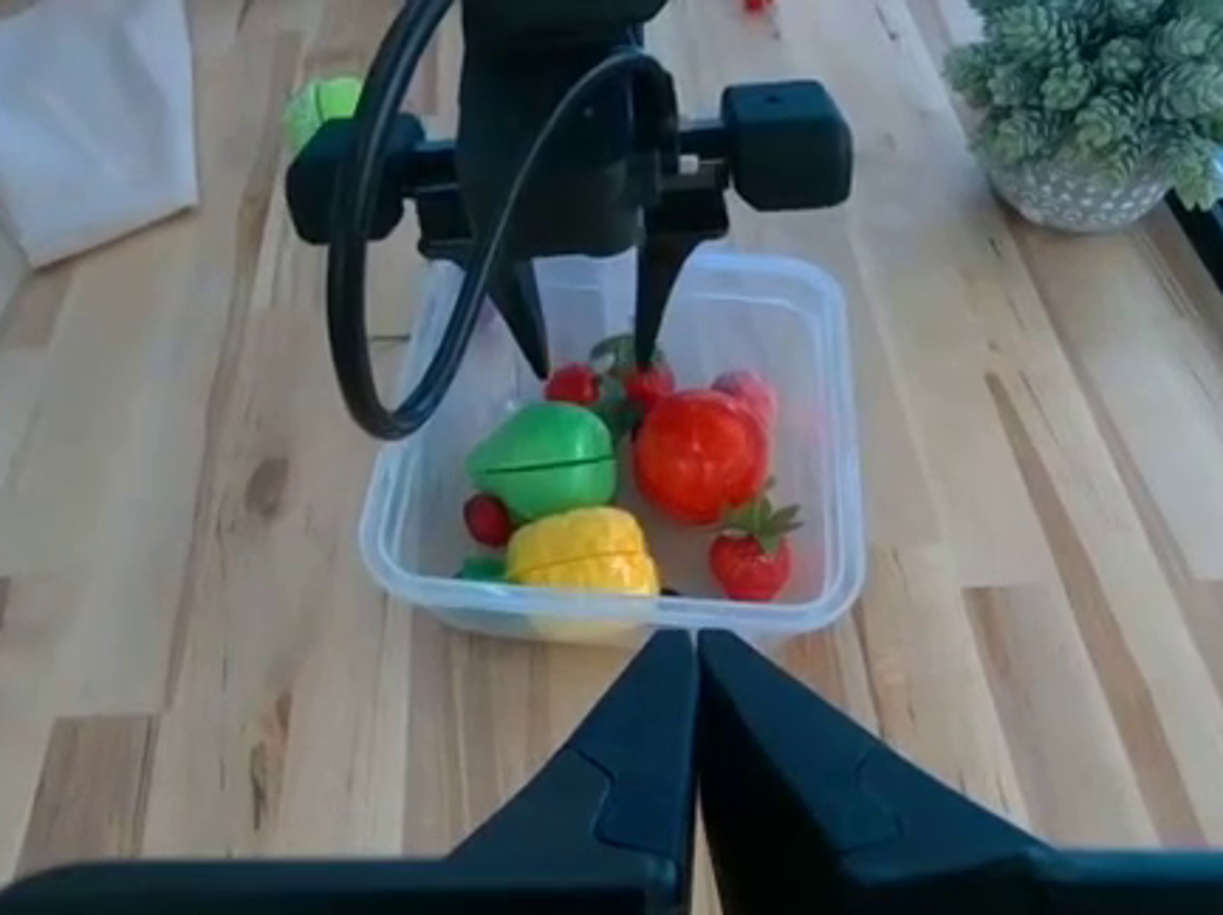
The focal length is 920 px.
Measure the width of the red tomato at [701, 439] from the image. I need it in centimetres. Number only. 5.3
